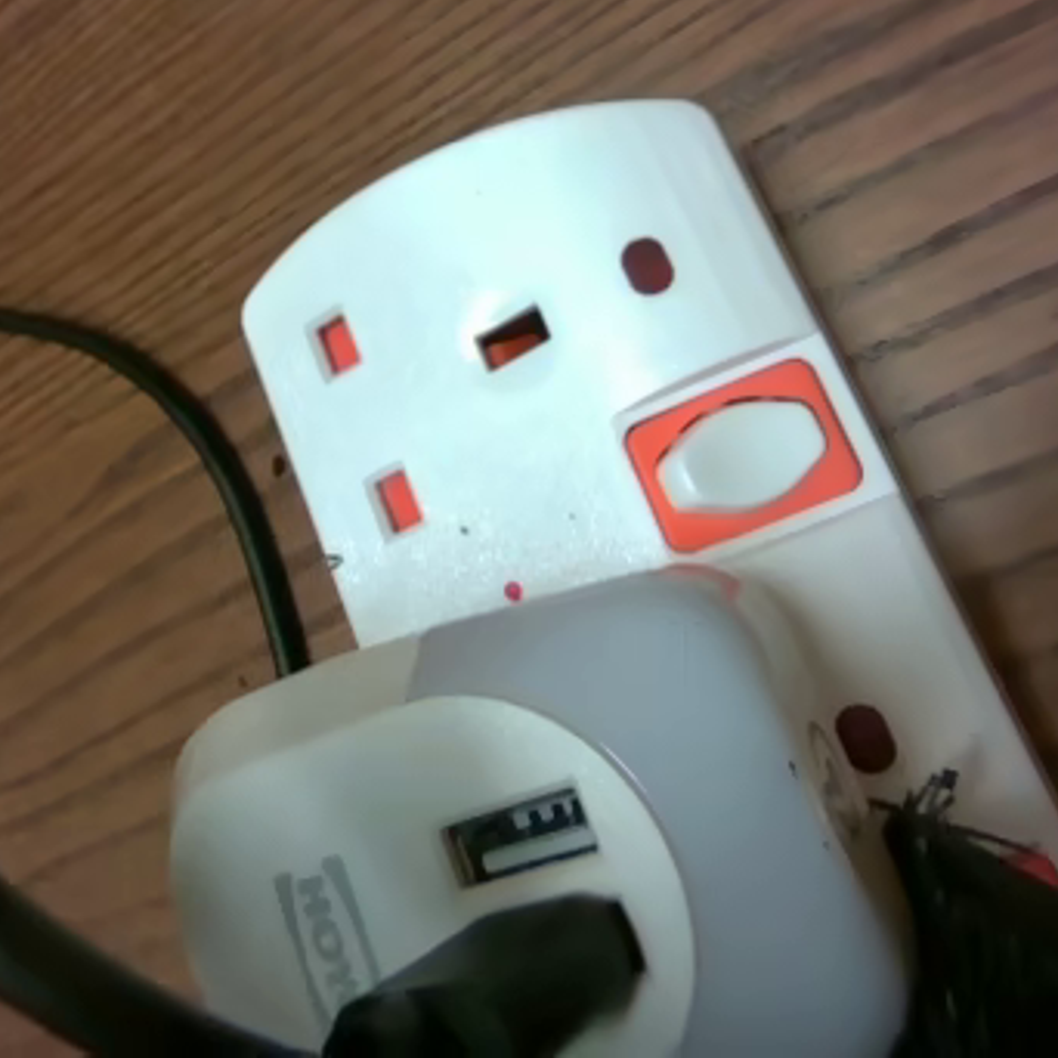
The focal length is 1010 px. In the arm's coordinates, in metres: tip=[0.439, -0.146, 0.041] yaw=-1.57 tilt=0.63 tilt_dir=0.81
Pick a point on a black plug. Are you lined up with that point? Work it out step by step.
Black plug: at (496, 982)
Spot straight below the gripper: (394, 865)
Offset right in the image ≈ 0.019 m
Offset up in the image ≈ 0.003 m
Image right, in the arm's axes = (cos(yaw), sin(yaw)) = (cos(-1.57), sin(-1.57)) = (0.001, -1.000)
Image up, in the arm's axes = (-sin(yaw), cos(yaw)) = (1.000, 0.001)
Move = offset right × image right + offset up × image up = 0.019 × (0.001, -1.000) + 0.003 × (1.000, 0.001) = (0.003, -0.019) m
Target = tip + move = (0.439, -0.146) + (0.003, -0.019) = (0.442, -0.165) m
Distance to move = √(0.003² + (-0.019)²) = 0.019 m
Lined up (within 0.02 m)? 0.019 < 0.02, so yes
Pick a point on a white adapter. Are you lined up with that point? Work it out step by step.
White adapter: at (716, 731)
Spot straight below the gripper: (394, 865)
Offset right in the image ≈ 0.030 m
Offset up in the image ≈ 0.017 m
Image right, in the arm's axes = (cos(yaw), sin(yaw)) = (cos(-1.57), sin(-1.57)) = (0.001, -1.000)
Image up, in the arm's axes = (-sin(yaw), cos(yaw)) = (1.000, 0.001)
Move = offset right × image right + offset up × image up = 0.030 × (0.001, -1.000) + 0.017 × (1.000, 0.001) = (0.017, -0.030) m
Target = tip + move = (0.439, -0.146) + (0.017, -0.030) = (0.456, -0.176) m
Distance to move = √(0.017² + (-0.030)²) = 0.034 m
Lined up (within 0.02 m)? 0.034 ≥ 0.02, so no
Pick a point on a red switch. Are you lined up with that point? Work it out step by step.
Red switch: at (747, 462)
Spot straight below the gripper: (394, 865)
Offset right in the image ≈ 0.027 m
Offset up in the image ≈ 0.038 m
Image right, in the arm's axes = (cos(yaw), sin(yaw)) = (cos(-1.57), sin(-1.57)) = (0.001, -1.000)
Image up, in the arm's axes = (-sin(yaw), cos(yaw)) = (1.000, 0.001)
Move = offset right × image right + offset up × image up = 0.027 × (0.001, -1.000) + 0.038 × (1.000, 0.001) = (0.038, -0.027) m
Target = tip + move = (0.439, -0.146) + (0.038, -0.027) = (0.477, -0.173) m
Distance to move = √(0.038² + (-0.027)²) = 0.047 m
Lined up (within 0.02 m)? 0.047 ≥ 0.02, so no
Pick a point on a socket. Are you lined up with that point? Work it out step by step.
Socket: at (468, 286)
Spot straight below the gripper: (394, 865)
Offset right in the image ≈ -0.005 m (as if seen from straight overhead; perspective puts the point's pixel right of the landing spot)
Offset up in the image ≈ 0.060 m
Image right, in the arm's axes = (cos(yaw), sin(yaw)) = (cos(-1.57), sin(-1.57)) = (0.001, -1.000)
Image up, in the arm's axes = (-sin(yaw), cos(yaw)) = (1.000, 0.001)
Move = offset right × image right + offset up × image up = -0.005 × (0.001, -1.000) + 0.060 × (1.000, 0.001) = (0.060, 0.005) m
Target = tip + move = (0.439, -0.146) + (0.060, 0.005) = (0.499, -0.141) m
Distance to move = √(0.060² + 0.005²) = 0.060 m
Lined up (within 0.02 m)? 0.060 ≥ 0.02, so no
